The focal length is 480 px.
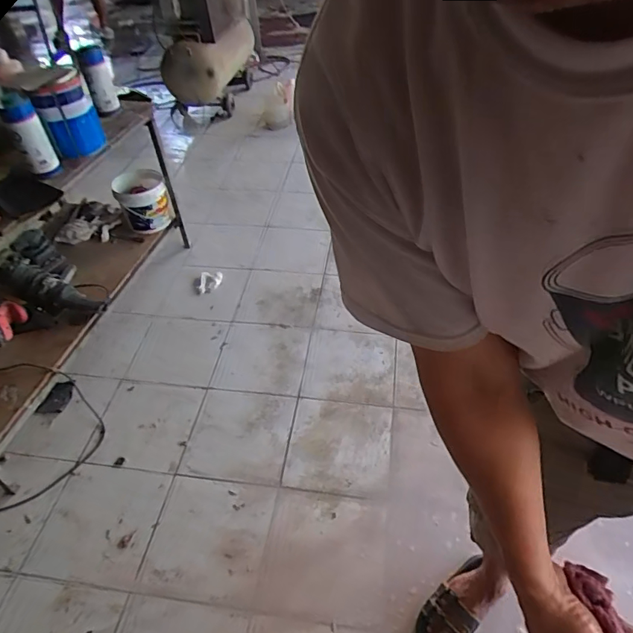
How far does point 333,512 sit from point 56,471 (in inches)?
30.97

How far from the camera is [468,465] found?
0.44 m

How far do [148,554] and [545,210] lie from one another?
4.194ft

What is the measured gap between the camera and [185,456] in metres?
1.37

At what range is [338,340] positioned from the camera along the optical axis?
1671 mm

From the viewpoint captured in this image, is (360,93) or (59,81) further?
(59,81)

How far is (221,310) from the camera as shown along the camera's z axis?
5.938 feet

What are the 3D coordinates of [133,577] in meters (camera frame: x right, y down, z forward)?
(-0.444, 0.632, 1.156)

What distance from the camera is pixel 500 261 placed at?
0.26 meters

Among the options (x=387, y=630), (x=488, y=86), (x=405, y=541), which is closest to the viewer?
(x=488, y=86)

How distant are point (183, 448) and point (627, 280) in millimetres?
1343

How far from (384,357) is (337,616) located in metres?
0.77

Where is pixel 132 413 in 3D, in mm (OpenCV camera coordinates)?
(-579, 304, 1500)

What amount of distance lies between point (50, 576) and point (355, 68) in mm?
1347

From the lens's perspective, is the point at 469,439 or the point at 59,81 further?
the point at 59,81

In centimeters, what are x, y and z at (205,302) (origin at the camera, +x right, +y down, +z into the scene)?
(-42.7, -5.2, 182.9)

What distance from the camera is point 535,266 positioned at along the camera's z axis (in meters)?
0.25

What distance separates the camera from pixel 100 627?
107.9cm

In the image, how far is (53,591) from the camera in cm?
113.0

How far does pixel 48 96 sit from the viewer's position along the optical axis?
4.391ft

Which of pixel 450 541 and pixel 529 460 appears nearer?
pixel 529 460

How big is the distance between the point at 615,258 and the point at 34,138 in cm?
158.1

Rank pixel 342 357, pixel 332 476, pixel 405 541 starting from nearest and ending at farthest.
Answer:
pixel 405 541
pixel 332 476
pixel 342 357
